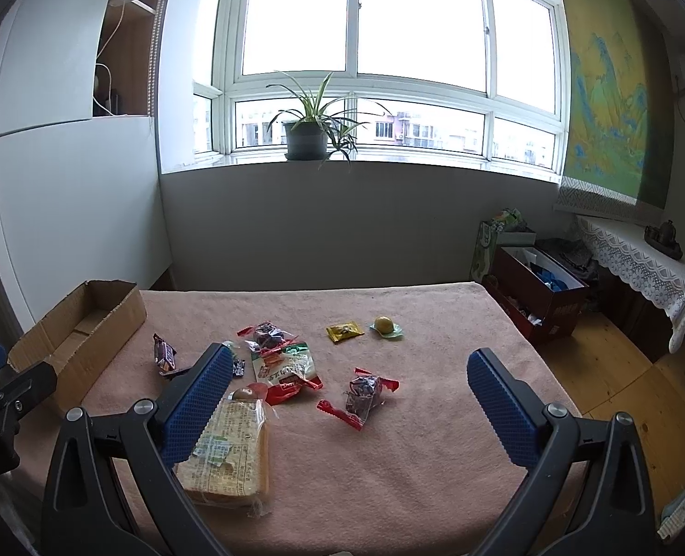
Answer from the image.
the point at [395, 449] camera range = 23.6 centimetres
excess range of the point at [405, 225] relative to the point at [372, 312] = 46.9 centimetres
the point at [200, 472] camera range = 16.9 centimetres
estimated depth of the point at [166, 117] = 71.5 centimetres
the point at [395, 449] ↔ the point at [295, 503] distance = 10.8 centimetres
